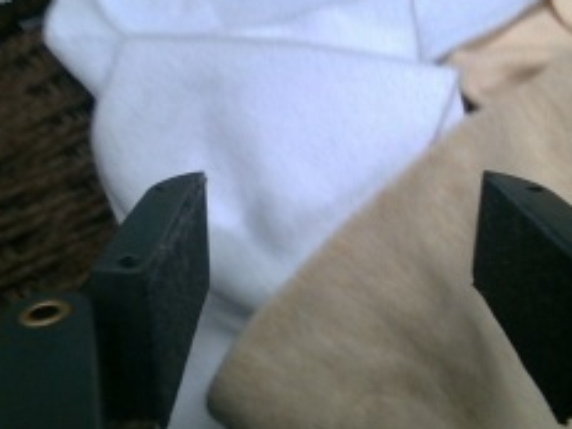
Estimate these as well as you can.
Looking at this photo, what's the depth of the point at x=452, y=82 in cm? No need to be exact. Approximately 13cm
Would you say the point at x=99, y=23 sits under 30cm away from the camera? Yes
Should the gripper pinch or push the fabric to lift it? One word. Pinch
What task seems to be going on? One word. Laundry
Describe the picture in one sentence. Two dark gripper fingers are positioned over soft white and tan fabric items, with a dark brown, woven-looking surface at the left.
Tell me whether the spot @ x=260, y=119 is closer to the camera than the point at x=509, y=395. No
